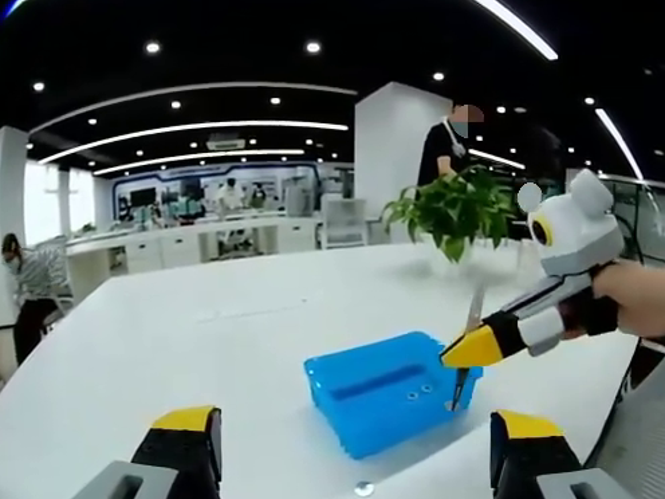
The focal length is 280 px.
> Distance of the spot at pixel (237, 427) from the lens?
around 24.9 cm
> Distance of the spot at pixel (232, 134) from the lens?
around 501.0 cm
> Distance of the spot at pixel (268, 185) from the lens?
around 530.9 cm
